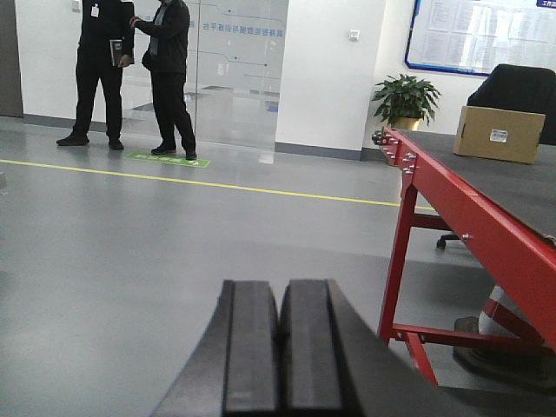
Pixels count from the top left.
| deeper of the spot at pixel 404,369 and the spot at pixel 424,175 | the spot at pixel 424,175 |
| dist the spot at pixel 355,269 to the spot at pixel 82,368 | 1.32 m |
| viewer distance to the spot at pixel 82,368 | 1.38 m |
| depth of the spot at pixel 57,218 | 2.43 m |
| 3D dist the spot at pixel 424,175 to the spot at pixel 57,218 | 2.05 m |
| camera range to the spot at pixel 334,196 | 3.30 m |
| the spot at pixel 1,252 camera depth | 2.01 m |
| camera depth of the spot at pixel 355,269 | 2.19 m |
